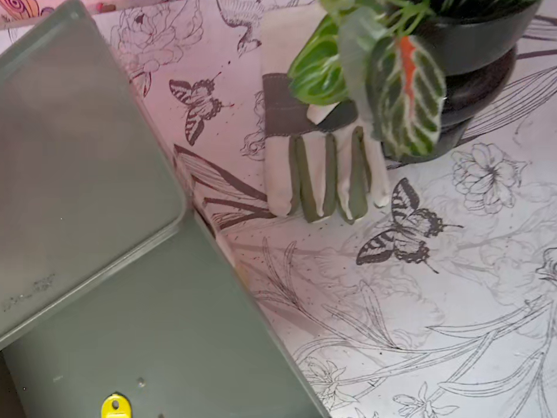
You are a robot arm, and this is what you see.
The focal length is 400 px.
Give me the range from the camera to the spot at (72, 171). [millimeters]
Its depth is about 243 millimeters.
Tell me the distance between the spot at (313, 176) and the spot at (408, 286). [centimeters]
13.1 centimeters or so.
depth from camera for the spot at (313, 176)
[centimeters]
44.2 centimeters from the camera.
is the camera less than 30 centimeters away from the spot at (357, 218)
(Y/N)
N.
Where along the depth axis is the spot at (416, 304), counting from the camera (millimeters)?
Approximately 403 millimeters.
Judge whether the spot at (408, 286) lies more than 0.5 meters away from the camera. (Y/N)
N.
